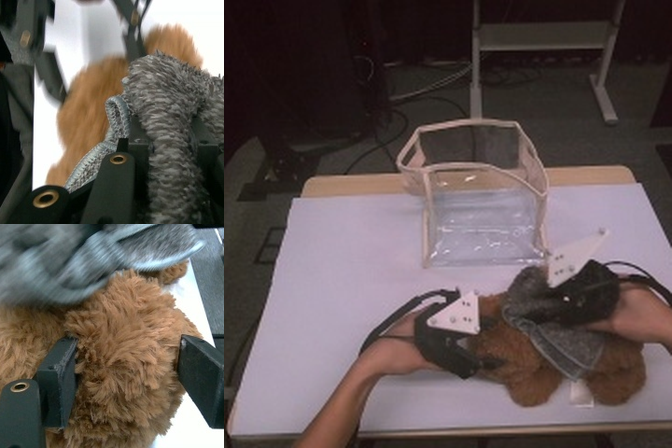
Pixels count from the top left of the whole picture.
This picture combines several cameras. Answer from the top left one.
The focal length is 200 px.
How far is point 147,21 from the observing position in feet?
0.972

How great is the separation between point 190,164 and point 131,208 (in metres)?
0.032

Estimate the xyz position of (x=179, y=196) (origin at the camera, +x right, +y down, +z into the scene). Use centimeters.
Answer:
(2.2, 2.8, 6.3)

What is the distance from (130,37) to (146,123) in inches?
3.10

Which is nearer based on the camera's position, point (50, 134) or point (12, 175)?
point (50, 134)

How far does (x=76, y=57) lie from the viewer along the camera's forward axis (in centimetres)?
28.1

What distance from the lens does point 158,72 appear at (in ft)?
0.317

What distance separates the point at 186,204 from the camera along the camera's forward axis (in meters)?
0.062

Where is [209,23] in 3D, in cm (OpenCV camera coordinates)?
(14.5, -13.2, 28.3)

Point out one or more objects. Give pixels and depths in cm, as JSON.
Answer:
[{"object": "fuzzy grey knit garment", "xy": [188, 107], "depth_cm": 8.9}]

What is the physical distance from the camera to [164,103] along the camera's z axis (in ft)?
0.280

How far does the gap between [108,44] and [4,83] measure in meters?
0.210

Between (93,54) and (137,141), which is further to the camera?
(93,54)

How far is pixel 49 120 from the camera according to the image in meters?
0.248

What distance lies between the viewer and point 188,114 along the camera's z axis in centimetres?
8.7

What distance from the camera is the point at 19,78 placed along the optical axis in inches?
15.66

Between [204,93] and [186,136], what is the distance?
38 mm

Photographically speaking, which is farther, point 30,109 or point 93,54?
point 30,109
